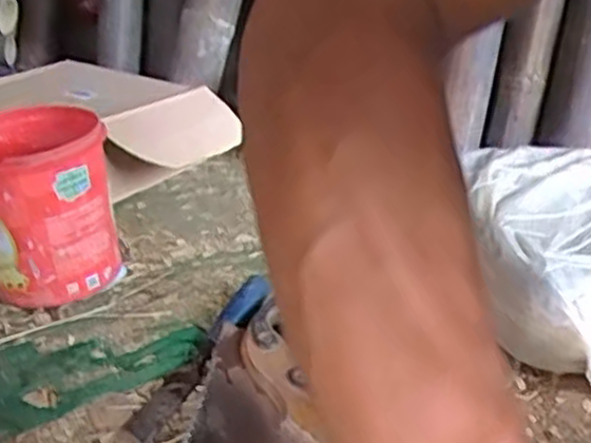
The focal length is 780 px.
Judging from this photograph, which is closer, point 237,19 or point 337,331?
point 337,331

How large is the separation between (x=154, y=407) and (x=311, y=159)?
16.62 inches

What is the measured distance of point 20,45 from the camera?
120.1 centimetres

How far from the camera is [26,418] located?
594mm

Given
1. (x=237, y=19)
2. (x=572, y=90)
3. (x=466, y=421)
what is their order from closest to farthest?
(x=466, y=421) → (x=572, y=90) → (x=237, y=19)

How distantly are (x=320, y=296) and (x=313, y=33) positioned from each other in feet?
0.30

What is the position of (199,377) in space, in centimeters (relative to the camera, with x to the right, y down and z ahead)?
(-8.2, 13.3, 66.0)

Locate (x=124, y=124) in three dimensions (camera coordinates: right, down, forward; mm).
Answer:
(-191, -108, 859)

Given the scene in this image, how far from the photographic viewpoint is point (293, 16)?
0.27 m

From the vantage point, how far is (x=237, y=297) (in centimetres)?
72.9

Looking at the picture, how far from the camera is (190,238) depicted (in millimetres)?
892

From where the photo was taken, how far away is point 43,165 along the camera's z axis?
0.66m

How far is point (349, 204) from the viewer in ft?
0.80

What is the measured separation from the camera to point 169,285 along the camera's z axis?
2.496 feet

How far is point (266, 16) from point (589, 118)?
2.827 ft

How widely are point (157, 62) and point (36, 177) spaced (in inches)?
23.05

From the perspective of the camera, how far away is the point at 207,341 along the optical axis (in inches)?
27.16

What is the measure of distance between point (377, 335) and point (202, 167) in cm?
82.8

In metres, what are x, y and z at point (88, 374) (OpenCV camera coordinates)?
(-0.173, 0.128, 0.641)

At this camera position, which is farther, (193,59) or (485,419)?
(193,59)

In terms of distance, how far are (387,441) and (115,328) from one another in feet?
1.71

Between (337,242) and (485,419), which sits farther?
(337,242)

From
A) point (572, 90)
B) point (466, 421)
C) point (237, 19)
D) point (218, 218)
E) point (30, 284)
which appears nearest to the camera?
point (466, 421)
